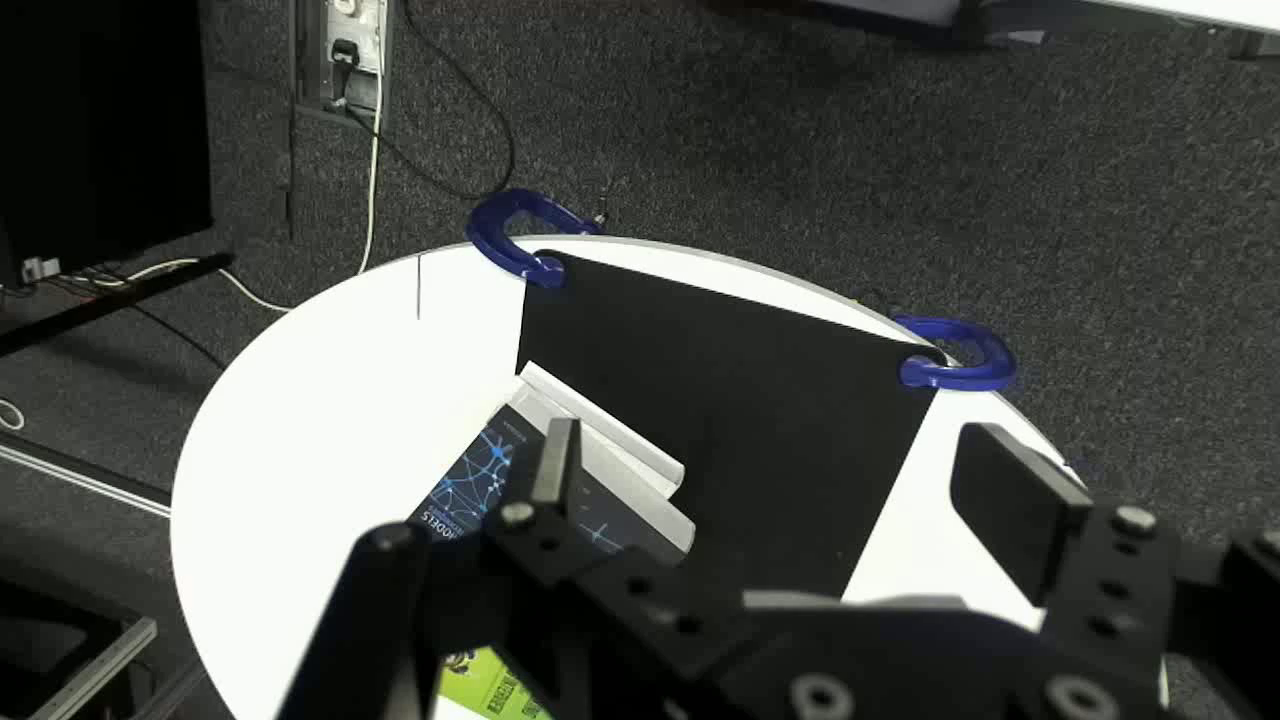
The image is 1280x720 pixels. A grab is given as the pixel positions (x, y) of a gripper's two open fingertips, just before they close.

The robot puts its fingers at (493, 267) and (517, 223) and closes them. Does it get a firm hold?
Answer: Yes

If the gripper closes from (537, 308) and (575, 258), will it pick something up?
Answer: No

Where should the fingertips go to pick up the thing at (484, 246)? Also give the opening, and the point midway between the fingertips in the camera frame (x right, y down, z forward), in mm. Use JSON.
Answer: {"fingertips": [[494, 274], [531, 223]], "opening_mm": 62, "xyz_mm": [-103, -96, 602]}

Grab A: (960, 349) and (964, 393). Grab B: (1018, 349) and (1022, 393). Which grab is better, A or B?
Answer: A

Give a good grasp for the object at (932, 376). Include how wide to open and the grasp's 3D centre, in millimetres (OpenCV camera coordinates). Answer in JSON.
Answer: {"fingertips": [[953, 342], [958, 398]], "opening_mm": 52, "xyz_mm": [268, 10, 563]}

